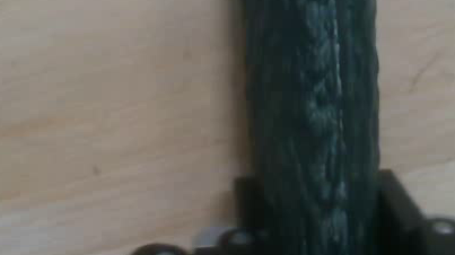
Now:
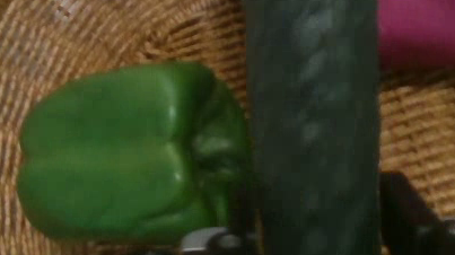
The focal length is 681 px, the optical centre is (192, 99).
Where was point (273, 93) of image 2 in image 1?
moved
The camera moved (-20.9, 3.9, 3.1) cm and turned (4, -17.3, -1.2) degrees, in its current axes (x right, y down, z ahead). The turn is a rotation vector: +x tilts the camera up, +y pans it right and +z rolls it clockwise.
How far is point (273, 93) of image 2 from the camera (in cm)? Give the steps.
Match in image 1: it moved, so can't triangulate
Depth ~ 15.9 cm
